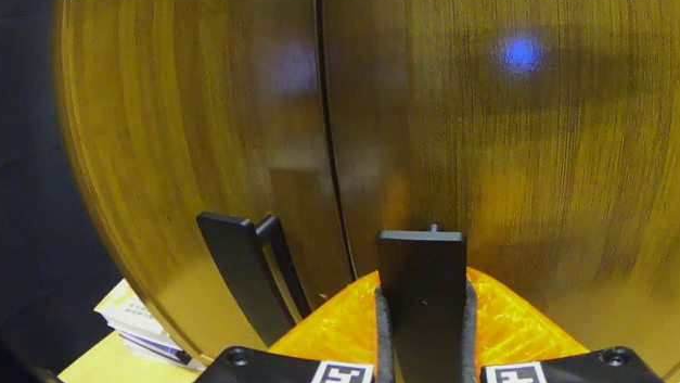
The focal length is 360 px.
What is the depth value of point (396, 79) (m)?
0.112

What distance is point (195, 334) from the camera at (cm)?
31.0

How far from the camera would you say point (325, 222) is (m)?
0.155

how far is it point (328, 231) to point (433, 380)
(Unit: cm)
9.6

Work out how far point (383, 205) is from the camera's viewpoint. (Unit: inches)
5.5

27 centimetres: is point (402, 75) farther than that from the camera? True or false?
False.

